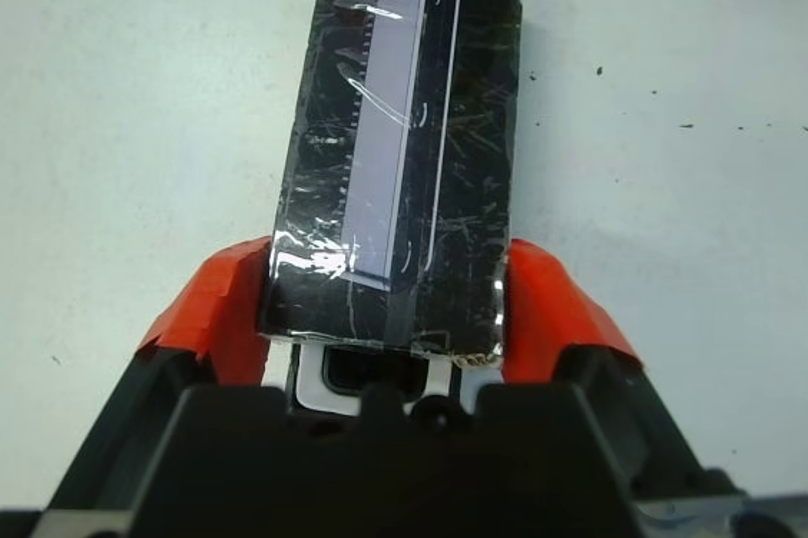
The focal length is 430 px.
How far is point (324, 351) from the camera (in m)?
0.119
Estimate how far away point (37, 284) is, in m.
0.157
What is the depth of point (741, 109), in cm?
13.0
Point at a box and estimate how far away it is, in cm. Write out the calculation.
Location: (390, 242)
Endpoints: (291, 141), (511, 154)
Span in pixels = sqrt((511 - 291)^2 + (154 - 141)^2) = 220 px
True span ≈ 5.6 cm
Distance = focal length * true span / span in pixels = 430 * 5.6 / 220 = 10.9 cm
